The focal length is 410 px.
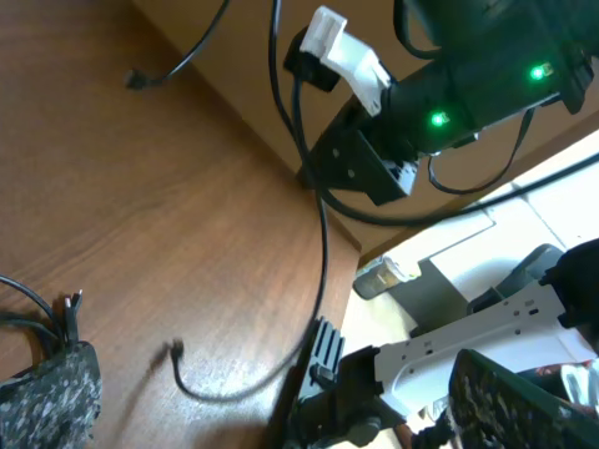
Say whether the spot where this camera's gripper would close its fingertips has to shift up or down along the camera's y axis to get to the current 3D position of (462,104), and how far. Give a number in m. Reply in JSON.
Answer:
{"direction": "up", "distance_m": 0.109}

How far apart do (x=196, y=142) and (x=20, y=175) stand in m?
0.34

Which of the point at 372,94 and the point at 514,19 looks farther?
the point at 372,94

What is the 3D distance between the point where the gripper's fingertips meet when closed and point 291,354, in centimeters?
55.3

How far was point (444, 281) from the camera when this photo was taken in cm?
279.3

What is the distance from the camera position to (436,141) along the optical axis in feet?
0.91

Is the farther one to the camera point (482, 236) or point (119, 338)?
point (482, 236)

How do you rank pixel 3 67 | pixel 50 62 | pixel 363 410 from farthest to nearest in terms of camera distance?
pixel 50 62 → pixel 3 67 → pixel 363 410

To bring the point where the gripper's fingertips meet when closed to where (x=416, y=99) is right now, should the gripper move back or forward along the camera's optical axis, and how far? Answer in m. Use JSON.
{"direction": "forward", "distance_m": 0.176}

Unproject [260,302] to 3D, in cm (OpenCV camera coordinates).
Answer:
(-6.3, 12.3, 63.9)

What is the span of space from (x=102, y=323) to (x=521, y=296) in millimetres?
434

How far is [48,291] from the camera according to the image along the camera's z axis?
412 millimetres

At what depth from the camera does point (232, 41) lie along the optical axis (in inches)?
34.90

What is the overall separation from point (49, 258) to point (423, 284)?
270.6 centimetres

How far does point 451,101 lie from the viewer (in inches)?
10.23

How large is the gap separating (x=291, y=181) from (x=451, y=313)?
234.3 centimetres

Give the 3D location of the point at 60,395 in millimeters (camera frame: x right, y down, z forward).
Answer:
(-46, 33, 75)

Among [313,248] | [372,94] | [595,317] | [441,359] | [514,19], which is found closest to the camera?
[514,19]

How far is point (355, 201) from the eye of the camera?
36.55 inches

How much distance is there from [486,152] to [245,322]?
0.59 m

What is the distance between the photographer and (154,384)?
439 mm

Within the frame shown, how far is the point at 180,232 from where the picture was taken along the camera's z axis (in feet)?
1.96

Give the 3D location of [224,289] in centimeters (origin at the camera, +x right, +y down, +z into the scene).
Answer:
(-11.3, 9.7, 59.8)

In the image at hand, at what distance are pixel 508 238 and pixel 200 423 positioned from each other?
2515 mm

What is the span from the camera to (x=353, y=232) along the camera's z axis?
1.01m

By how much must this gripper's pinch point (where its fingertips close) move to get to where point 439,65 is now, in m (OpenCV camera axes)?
(0.095, -0.136, 0.168)

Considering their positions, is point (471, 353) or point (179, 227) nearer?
point (471, 353)
